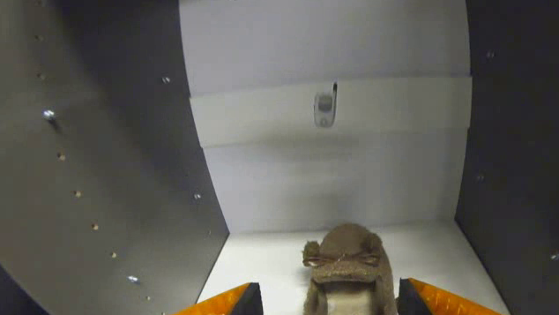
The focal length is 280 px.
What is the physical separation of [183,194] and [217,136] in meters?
0.095

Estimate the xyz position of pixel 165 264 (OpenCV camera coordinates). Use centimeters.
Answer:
(-12.4, 12.4, 25.9)

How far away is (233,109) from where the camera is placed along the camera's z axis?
344 mm

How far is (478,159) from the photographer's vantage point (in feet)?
0.929

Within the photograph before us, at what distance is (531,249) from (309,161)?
0.282 meters

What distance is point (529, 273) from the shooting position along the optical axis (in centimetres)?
16.4

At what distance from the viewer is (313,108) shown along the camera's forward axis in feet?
1.080

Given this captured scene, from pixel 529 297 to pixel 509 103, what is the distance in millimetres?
227

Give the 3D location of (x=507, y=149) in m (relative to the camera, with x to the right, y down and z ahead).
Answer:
(0.226, -0.010, 0.218)

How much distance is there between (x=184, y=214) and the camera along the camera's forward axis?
31.7 cm

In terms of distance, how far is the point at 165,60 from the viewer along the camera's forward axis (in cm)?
29.1

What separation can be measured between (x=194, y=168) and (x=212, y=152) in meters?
0.037

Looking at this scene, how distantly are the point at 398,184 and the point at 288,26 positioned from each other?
269 mm

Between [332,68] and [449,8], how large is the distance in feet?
0.568

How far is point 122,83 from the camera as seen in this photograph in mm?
228

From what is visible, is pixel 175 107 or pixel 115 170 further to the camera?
pixel 175 107

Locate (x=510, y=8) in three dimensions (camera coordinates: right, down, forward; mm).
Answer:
(205, -165, 159)

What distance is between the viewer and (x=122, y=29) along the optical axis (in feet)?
0.703

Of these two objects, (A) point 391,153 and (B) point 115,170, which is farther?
(A) point 391,153

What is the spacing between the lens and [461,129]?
306 mm

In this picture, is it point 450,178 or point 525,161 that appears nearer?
point 525,161
